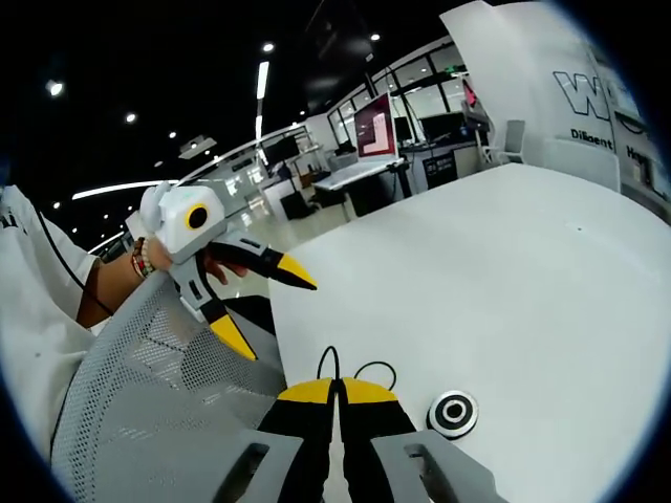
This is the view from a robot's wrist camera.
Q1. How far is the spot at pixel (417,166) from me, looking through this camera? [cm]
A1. Roughly 183 centimetres

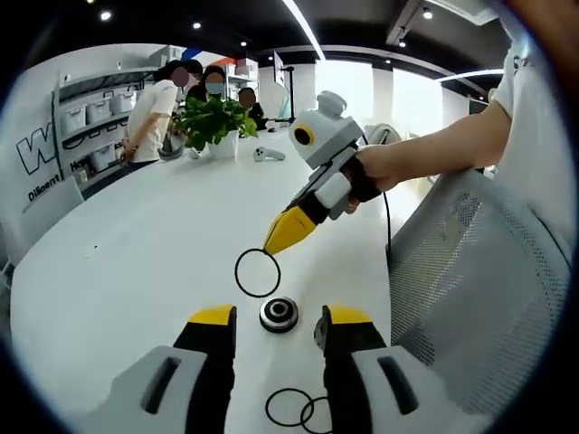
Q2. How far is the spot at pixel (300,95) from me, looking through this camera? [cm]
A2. Roughly 468 centimetres

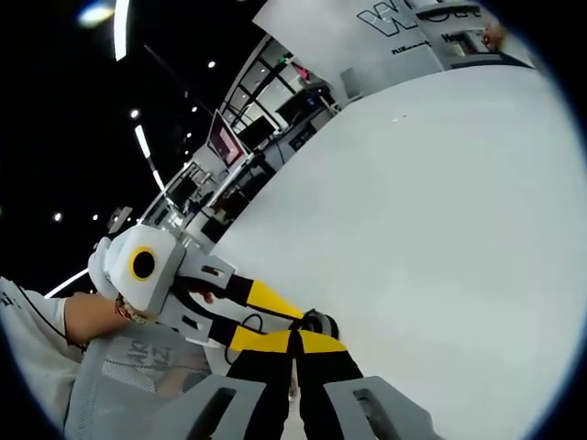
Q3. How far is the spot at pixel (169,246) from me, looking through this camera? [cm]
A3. Roughly 15 centimetres

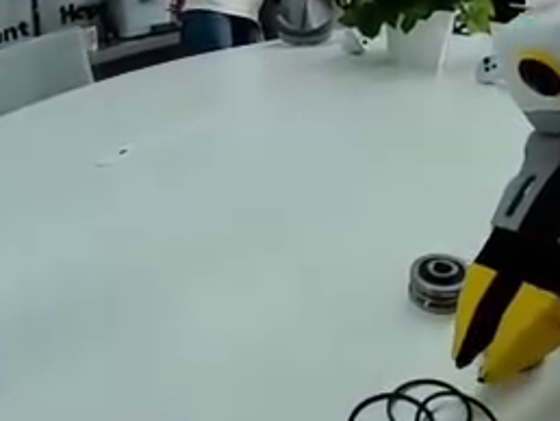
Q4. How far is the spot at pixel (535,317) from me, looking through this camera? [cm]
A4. Roughly 16 centimetres

